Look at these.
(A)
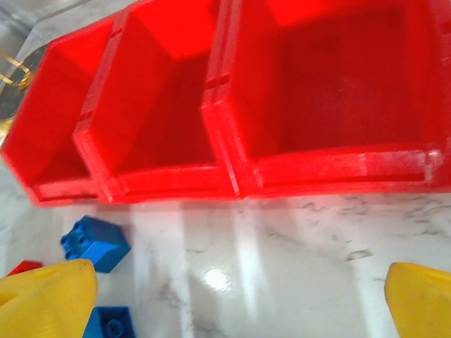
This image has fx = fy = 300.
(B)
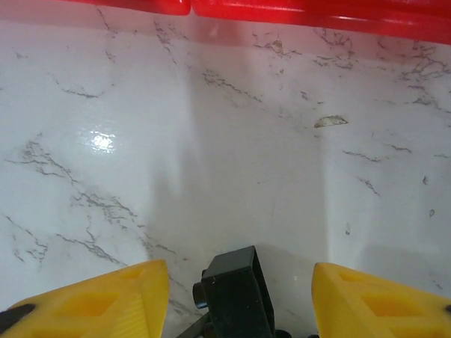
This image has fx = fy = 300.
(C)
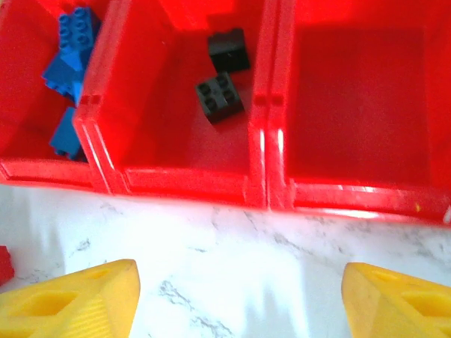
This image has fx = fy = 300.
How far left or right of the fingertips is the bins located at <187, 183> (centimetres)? 3.8 centimetres left.
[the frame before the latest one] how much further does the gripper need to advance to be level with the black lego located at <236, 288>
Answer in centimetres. ~0.6 centimetres.
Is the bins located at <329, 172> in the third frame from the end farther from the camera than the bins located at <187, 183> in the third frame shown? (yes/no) No.
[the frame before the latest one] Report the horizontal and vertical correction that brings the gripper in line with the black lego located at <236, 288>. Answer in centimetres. 0.2 centimetres left, 1.1 centimetres down.
